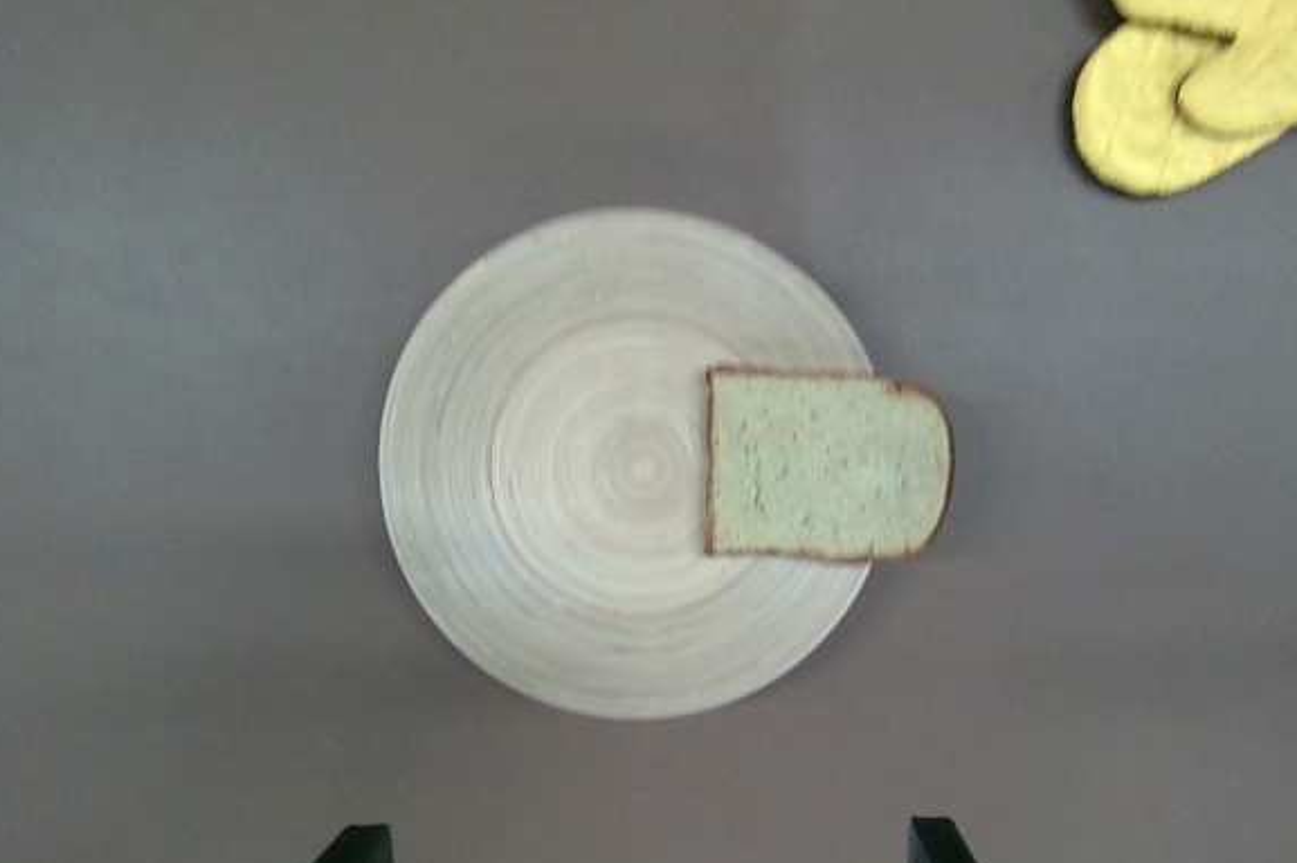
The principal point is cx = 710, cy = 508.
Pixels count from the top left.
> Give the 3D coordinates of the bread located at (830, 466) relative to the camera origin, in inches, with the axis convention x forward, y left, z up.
(19.7, -2.7, 1.0)
